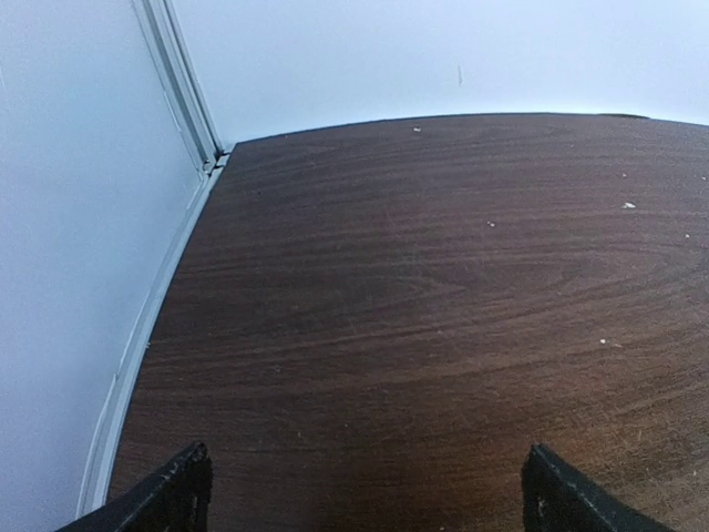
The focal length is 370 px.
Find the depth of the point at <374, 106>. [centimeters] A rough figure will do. Approximately 40 cm
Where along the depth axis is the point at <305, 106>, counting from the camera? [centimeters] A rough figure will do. Approximately 40 cm
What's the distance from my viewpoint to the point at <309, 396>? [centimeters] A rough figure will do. Approximately 18 cm
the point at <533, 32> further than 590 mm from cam No
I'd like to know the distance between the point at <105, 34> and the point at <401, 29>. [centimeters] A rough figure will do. Approximately 29 cm
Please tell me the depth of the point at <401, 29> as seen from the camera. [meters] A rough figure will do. Approximately 0.33 m
